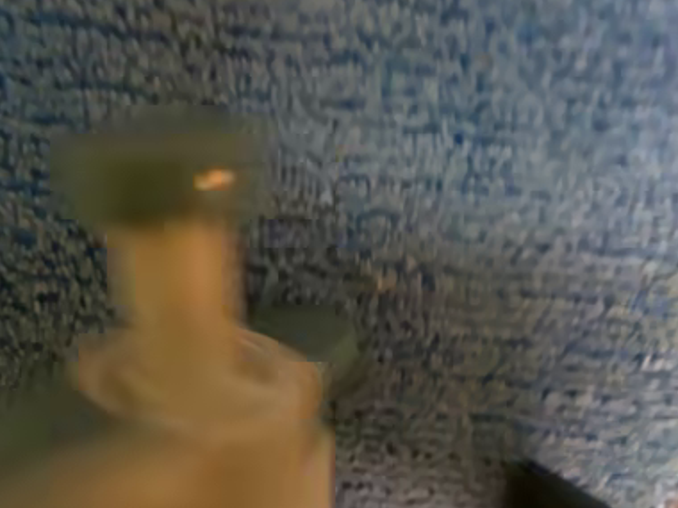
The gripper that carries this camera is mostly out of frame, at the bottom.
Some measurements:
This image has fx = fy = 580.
To land the fingertips on the blue cloth near (561,182), translate the gripper 3.8 cm right, 5.3 cm up and 0.7 cm forward.
